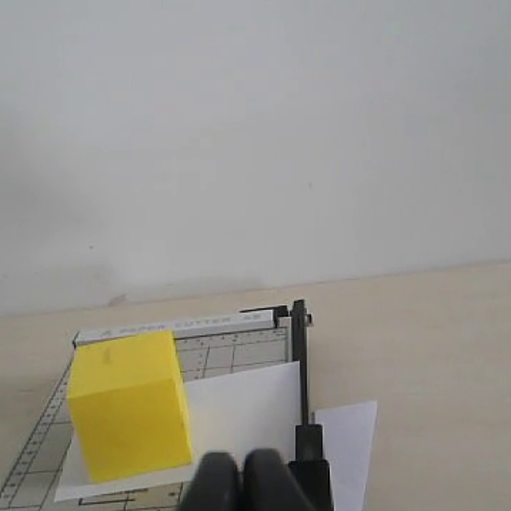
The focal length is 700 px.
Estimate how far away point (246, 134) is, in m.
0.63
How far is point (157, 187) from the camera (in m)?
0.66
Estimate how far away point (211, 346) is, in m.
0.53
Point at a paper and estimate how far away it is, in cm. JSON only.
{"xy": [348, 427], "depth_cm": 47.3}
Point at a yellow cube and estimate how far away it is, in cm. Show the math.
Pixel: (126, 391)
Opposite edges: (115, 341), (141, 472)
Size in the image = √((141 − 115)² + (472 − 341)²) = 134 px
Real size ≈ 8.0 cm
Distance = focal length × real size / size in the image = 700 × 8.0 / 134 = 41.8 cm
